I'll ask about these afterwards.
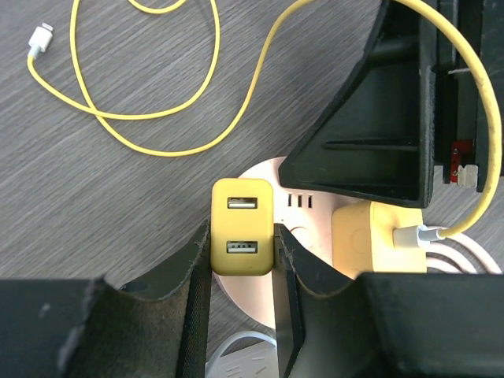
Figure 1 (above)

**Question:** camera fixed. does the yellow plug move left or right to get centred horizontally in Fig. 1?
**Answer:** left

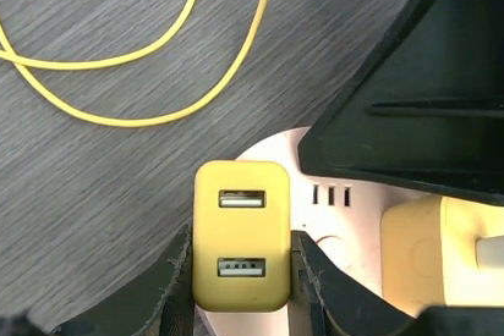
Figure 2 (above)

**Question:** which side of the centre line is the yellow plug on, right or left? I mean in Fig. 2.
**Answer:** right

